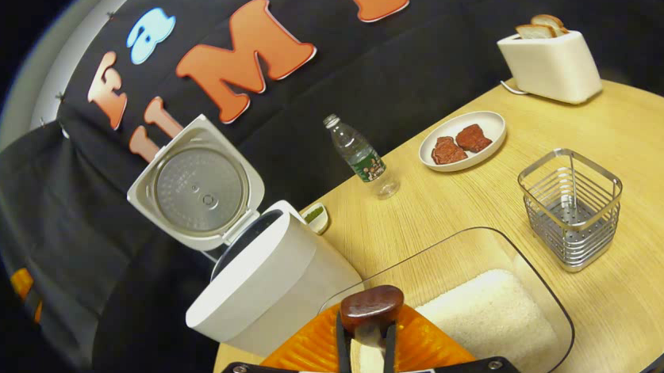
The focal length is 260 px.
**Question:** Give the depth of the small dish located at (316, 216) relative to the camera. Roughly is fine. Don't use digits.
**Answer:** Twenty-seven inches.

**Question:** Give the depth of the white rice cooker located at (270, 285) relative to the camera. Roughly is fine. Don't use digits.
**Answer:** Ten inches.

**Question:** Give the depth of the wooden spoon located at (371, 305) relative to the camera. Roughly is fine. Don't use digits.
**Answer:** Four inches.

**Question:** Give the depth of the spot at (401, 160) relative to the camera. Roughly is fine. Don't use digits.
**Answer:** Twenty-five inches.

**Question:** Give the depth of the spot at (443, 102) relative to the camera. Roughly is fine. Don't use digits.
**Answer:** Twenty-six inches.

**Question:** Give the depth of the spot at (172, 288) relative to the camera. Roughly is fine. Don't use digits.
**Answer:** Thirty inches.

